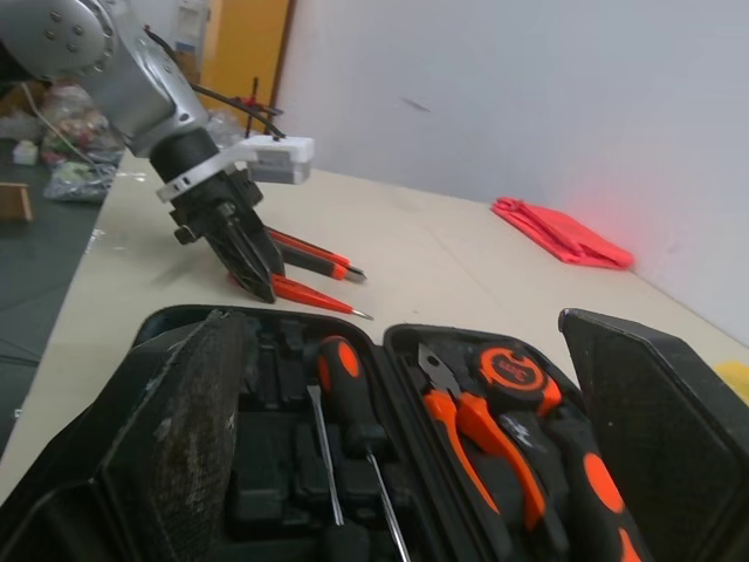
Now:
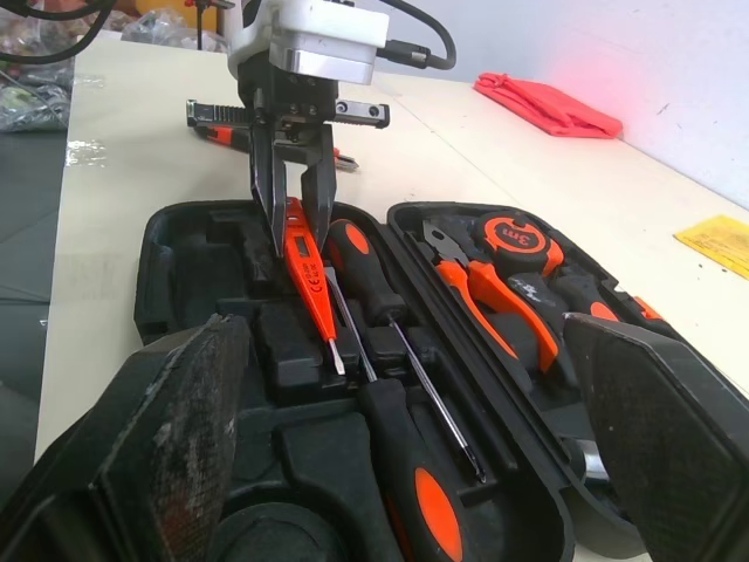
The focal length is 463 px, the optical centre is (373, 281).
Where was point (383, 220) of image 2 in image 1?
[378, 341]
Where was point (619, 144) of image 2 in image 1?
[631, 277]
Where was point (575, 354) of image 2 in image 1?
on the gripper
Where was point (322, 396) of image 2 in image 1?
[282, 533]
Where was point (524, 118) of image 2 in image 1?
[537, 243]
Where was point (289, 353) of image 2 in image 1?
[255, 481]
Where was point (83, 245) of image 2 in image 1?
[79, 335]
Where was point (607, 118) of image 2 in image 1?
[619, 250]
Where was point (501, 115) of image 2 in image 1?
[515, 238]
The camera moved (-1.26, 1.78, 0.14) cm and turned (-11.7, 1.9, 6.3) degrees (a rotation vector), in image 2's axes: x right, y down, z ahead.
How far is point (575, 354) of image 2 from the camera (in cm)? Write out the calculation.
Match in image 1: it moves with the camera, so can't triangulate
Estimated depth ≈ 9.7 cm
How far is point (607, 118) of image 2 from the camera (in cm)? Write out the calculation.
Match in image 1: (619, 250)
Lens distortion: small
Corrected for the turn = (619, 250) rotated by (11.7, -1.9, -6.3) degrees = (599, 127)
Disparity in y = 127 - 118 = 9 px, too small to triangulate
Estimated depth ≈ 75.4 cm
